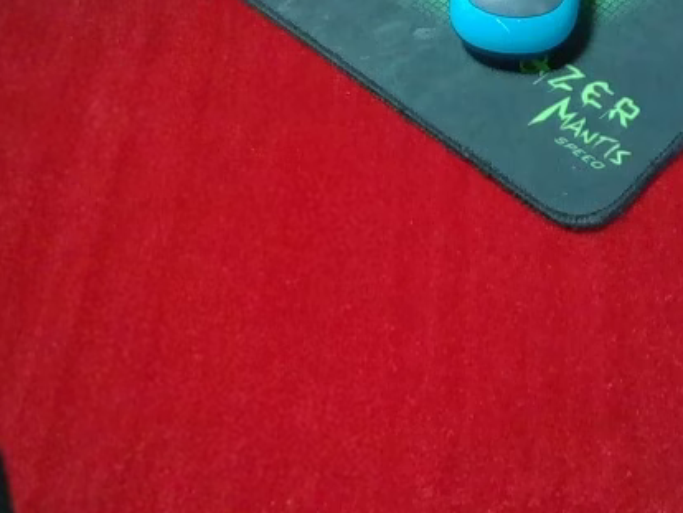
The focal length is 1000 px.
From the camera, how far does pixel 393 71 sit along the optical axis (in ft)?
1.438

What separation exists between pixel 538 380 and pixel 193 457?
5.01 inches

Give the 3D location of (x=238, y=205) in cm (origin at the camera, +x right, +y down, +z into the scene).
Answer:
(-4.2, -2.1, 41.2)

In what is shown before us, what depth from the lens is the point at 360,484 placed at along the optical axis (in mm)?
349

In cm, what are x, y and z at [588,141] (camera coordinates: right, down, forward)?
(10.2, -4.8, 41.1)

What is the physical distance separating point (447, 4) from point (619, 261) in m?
0.149

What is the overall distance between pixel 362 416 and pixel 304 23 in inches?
7.50

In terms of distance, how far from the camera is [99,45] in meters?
0.461

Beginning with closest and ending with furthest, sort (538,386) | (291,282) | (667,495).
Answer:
(667,495) → (538,386) → (291,282)

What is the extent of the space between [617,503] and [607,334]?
0.209ft

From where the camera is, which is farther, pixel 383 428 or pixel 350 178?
pixel 350 178

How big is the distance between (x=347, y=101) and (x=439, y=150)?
0.048 m

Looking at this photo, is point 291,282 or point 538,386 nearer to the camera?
point 538,386

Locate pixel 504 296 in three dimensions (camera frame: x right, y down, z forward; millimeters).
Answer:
(62, 15, 381)

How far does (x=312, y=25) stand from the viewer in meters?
0.455

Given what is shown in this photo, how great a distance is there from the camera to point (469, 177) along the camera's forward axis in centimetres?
41.0

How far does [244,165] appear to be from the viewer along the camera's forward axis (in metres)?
0.421

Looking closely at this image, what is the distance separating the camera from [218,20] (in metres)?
0.463

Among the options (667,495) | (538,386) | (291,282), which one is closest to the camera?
(667,495)

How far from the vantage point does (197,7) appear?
18.44 inches

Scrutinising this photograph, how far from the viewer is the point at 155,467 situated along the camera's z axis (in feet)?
1.177

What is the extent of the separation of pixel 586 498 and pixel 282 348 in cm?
12.2

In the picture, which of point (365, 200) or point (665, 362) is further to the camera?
point (365, 200)
